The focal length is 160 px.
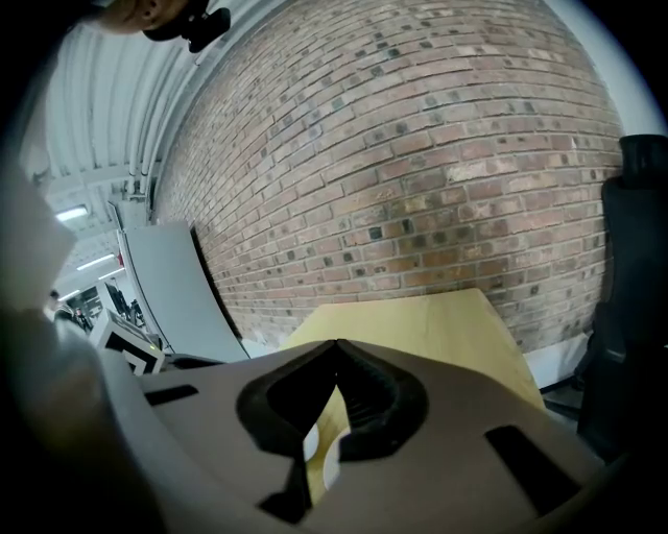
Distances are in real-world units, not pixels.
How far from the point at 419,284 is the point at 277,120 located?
2.788 ft

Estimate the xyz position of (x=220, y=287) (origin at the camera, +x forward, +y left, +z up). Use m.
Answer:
(1.127, 0.949, -0.208)

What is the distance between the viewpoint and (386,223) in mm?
480

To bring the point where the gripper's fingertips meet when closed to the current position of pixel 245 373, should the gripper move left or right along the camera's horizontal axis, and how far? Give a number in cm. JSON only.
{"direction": "left", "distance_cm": 3.4}

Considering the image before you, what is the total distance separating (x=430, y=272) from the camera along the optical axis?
1.532ft

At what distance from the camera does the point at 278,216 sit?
64.8cm

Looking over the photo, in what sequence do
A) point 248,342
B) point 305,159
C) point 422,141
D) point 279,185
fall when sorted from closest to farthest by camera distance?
point 422,141, point 305,159, point 279,185, point 248,342

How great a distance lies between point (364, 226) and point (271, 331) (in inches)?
36.01

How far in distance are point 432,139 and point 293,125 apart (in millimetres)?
495

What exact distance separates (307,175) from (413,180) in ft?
1.205

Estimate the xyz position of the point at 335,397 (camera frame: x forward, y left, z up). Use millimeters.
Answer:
(242, 0, -256)

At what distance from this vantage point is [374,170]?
0.441 metres

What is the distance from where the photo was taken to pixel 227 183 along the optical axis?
0.729 metres

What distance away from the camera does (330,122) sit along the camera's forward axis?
1.423 feet

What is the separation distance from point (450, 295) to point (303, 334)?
497 millimetres

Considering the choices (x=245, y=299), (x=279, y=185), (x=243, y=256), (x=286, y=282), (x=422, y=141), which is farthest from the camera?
(x=245, y=299)

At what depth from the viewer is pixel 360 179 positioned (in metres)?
0.467

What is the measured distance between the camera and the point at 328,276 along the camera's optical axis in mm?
639

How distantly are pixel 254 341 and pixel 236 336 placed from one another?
0.980ft

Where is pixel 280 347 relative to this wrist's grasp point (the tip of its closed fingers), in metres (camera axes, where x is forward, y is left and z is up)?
(0.349, 0.171, -0.224)

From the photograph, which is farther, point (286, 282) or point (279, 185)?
point (286, 282)

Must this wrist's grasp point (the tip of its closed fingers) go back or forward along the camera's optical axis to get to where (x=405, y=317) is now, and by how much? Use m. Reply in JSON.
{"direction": "forward", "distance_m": 0.313}

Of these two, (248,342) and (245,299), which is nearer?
(245,299)

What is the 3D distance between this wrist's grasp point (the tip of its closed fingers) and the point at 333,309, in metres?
0.527

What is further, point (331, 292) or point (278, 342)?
point (278, 342)

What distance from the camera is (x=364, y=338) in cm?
39.2

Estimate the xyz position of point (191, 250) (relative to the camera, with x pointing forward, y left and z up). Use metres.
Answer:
(1.007, 1.161, 0.093)
